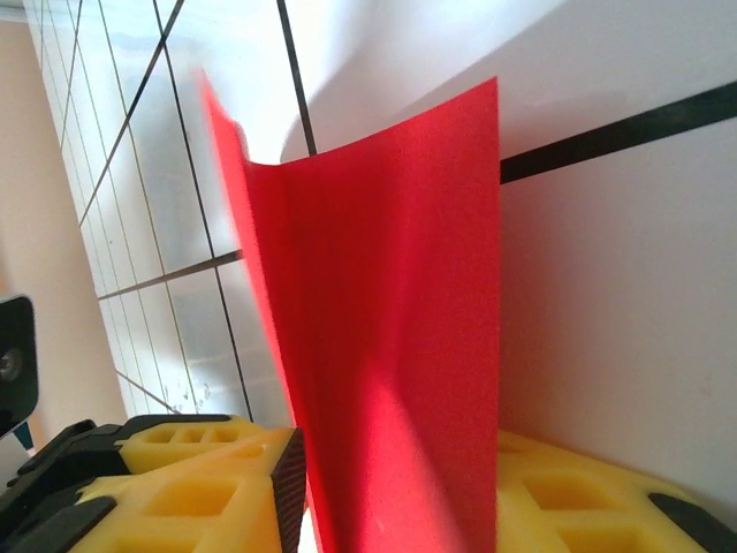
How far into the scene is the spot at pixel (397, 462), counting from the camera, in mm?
104 mm
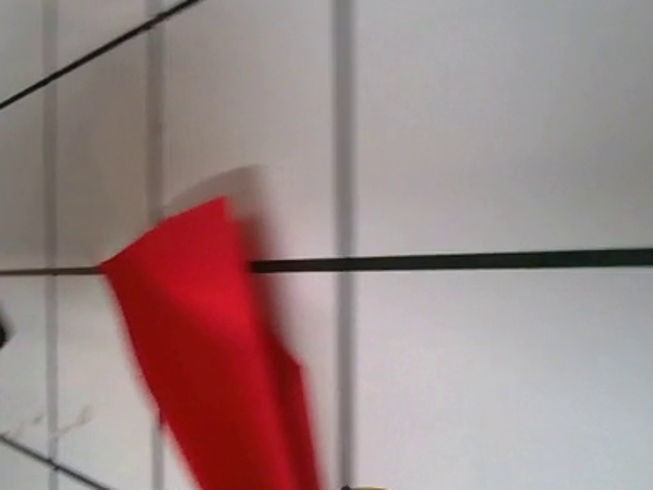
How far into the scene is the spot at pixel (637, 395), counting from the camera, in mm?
139 mm
